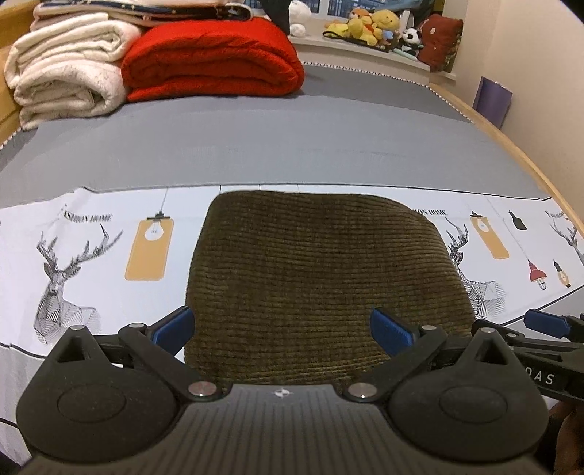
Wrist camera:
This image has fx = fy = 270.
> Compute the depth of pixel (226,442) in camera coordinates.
0.043 m
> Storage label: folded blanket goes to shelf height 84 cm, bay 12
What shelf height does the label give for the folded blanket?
The label gives a shelf height of 84 cm.
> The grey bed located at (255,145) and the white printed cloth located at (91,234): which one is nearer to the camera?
The white printed cloth
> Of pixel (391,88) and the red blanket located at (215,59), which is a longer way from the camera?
Pixel (391,88)
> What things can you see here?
I can see a dark folded cloth, a white printed cloth, a grey bed cover, folded cream and red blankets, soft toys, a purple item by the wall and parts of black grippers.
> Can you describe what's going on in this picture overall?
A black gripper with blue pads reaches over a bed with a grey cover and a white cloth printed with deer and other small motifs. A dark, folded piece of fabric lies in the middle, with folded cream and red blankets towards the back. Soft toys sit on a ledge behind the bed.
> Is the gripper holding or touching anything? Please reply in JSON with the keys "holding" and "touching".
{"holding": null, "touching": "dark folded cloth, possibly"}
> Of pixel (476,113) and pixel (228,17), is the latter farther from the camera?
No
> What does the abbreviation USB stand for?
Universal Serial Bus
